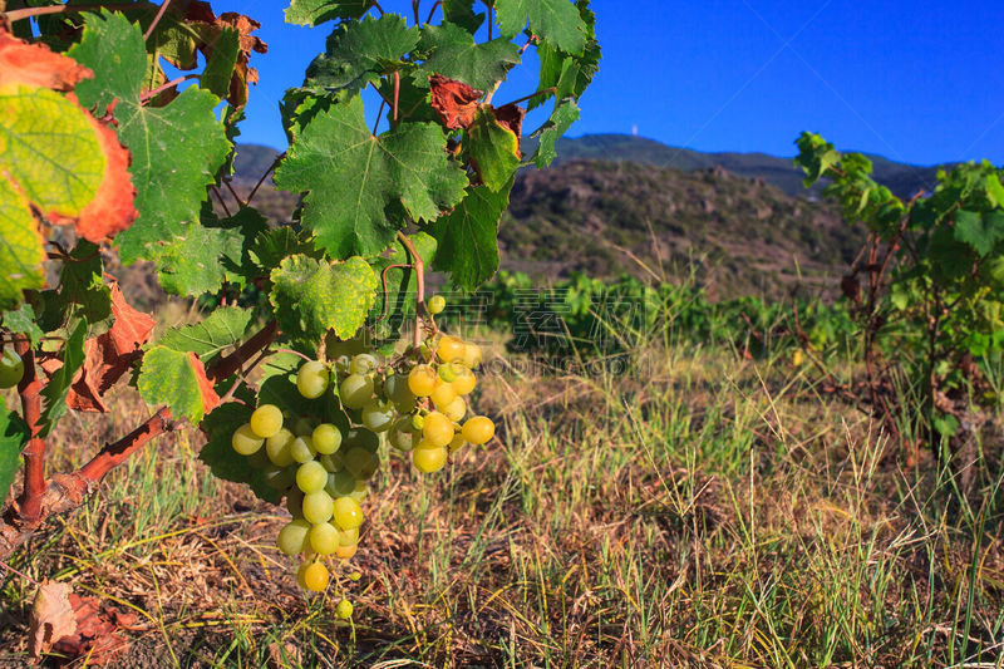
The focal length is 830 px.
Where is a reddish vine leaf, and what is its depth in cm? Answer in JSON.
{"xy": [111, 355], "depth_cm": 56.0}
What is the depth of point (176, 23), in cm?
51.1
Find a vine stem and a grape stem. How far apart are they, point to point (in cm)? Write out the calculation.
Vine stem: at (34, 428), depth ≈ 51.8 cm
Grape stem: at (419, 286), depth ≈ 47.0 cm
Difference in the image plane ≈ 25.9 cm
Depth difference = 51.8 − 47.0 = 4.8 cm
Total distance = √(difference in the image plane² + depth difference²) = √(25.9² + 4.8²) = 26.3 cm
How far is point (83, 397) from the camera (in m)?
0.566
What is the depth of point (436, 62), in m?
0.484
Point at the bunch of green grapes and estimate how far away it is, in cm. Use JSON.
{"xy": [357, 438], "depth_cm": 52.4}
